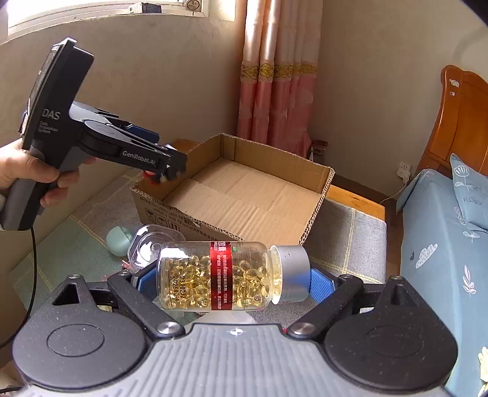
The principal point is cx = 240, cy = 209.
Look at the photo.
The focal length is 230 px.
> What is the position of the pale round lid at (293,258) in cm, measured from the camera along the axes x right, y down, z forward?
(3.2, 2.7, 12.0)
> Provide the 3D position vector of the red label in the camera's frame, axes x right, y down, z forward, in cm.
(-0.8, 2.1, 11.9)
